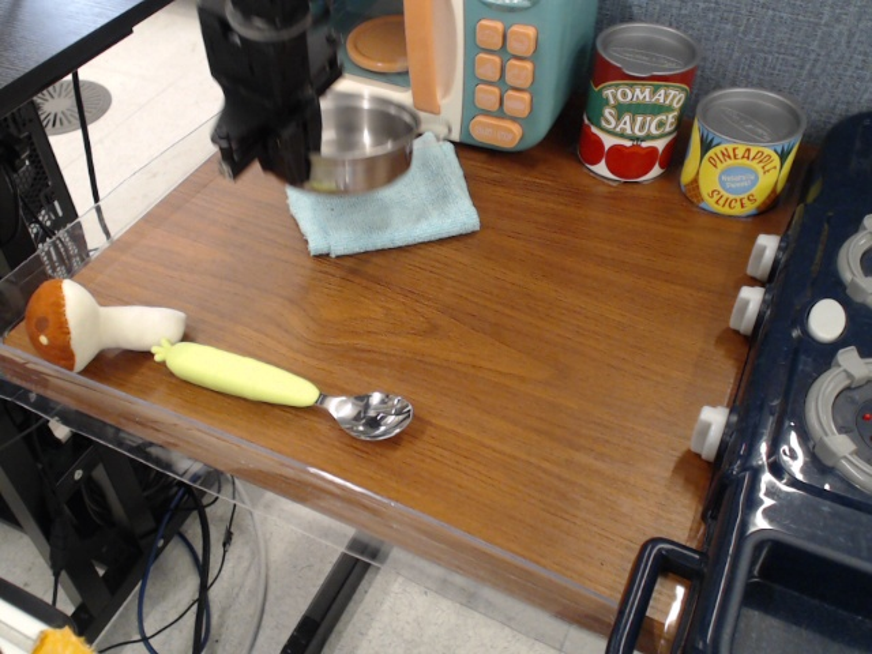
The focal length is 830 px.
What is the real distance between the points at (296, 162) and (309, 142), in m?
0.02
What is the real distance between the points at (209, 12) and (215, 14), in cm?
0.5
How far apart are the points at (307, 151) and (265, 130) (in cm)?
4.7
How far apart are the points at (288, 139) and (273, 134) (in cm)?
0.9
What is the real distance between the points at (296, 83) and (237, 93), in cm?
3.1
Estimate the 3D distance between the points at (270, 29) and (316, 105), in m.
0.07
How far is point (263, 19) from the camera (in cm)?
38.8
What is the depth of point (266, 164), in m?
0.48
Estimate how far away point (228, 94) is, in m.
0.43
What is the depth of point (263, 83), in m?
0.42
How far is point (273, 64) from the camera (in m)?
0.40
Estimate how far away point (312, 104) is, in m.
0.45
